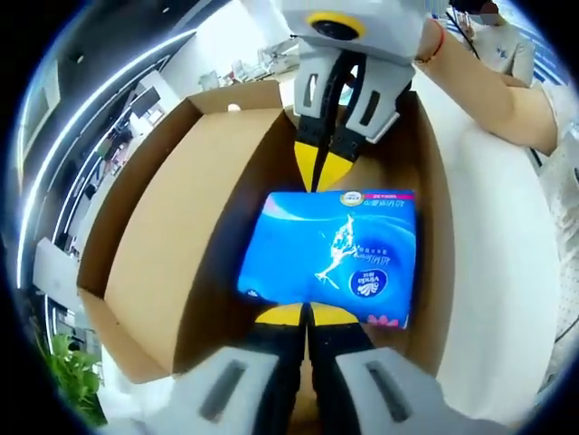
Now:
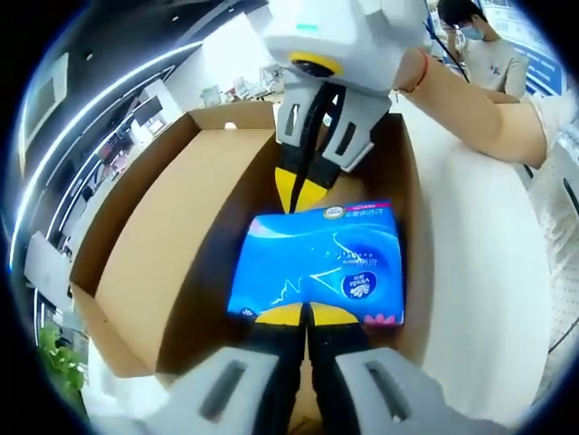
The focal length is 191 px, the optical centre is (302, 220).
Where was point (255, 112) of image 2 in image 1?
[259, 92]
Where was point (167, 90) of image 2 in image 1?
[164, 80]
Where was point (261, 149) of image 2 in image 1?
[270, 130]
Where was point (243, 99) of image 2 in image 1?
[243, 82]
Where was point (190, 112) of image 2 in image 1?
[189, 98]
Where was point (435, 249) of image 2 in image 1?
[453, 232]
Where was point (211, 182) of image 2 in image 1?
[217, 168]
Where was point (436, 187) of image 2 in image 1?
[451, 166]
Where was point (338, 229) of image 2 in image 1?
moved
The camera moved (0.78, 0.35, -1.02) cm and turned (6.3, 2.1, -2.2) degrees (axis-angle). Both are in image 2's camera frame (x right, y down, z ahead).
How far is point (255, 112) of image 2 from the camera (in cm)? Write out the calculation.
Match in image 1: (259, 92)
Lens distortion: too large to triangulate
Depth by eye ~ 20.3 cm
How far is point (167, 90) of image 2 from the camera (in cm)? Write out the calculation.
Match in image 1: (164, 80)
Lens distortion: too large to triangulate
Depth by eye ~ 331.0 cm
